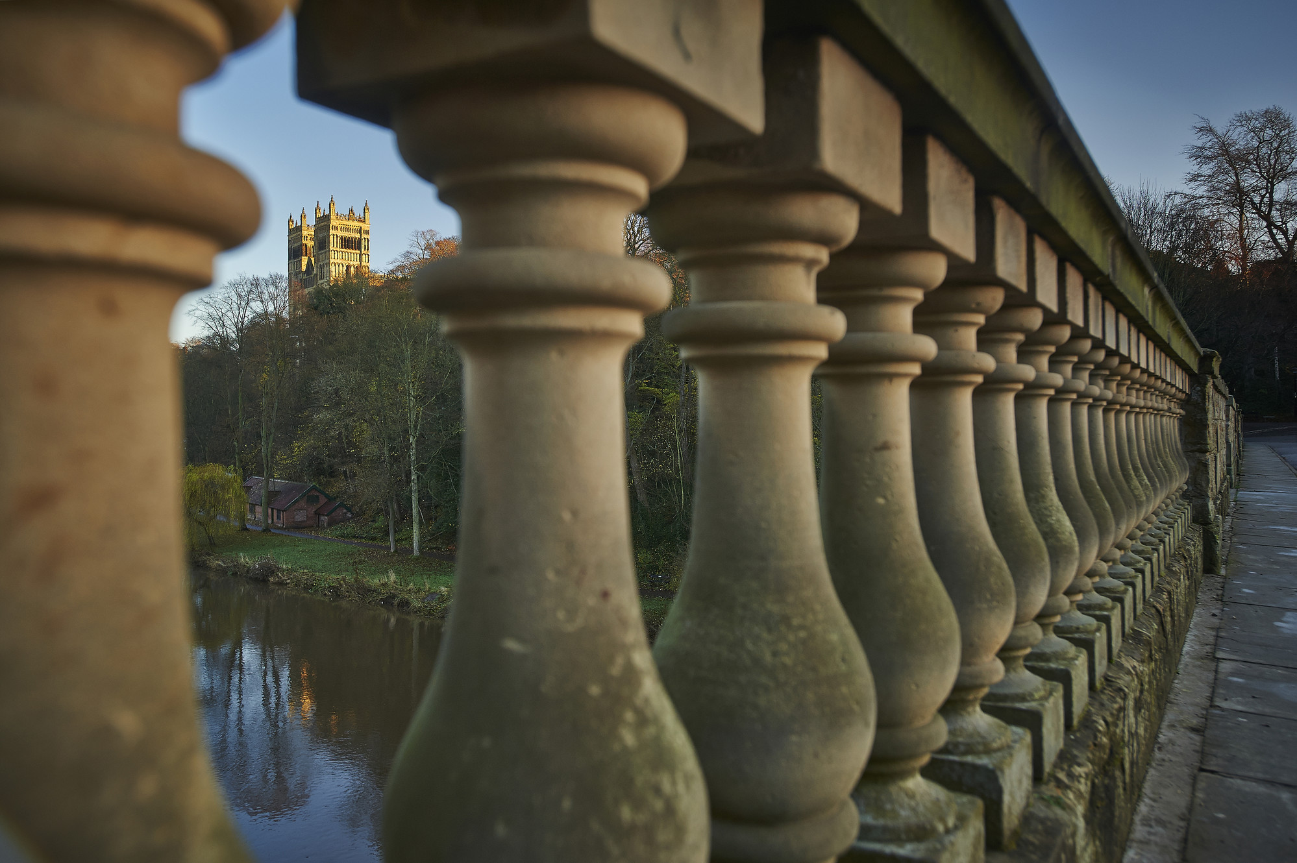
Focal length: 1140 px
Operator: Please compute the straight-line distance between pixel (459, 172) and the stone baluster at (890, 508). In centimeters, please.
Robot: Around 59.8 cm, point to point.
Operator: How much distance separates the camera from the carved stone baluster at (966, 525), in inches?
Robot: I'd estimate 52.9 in.
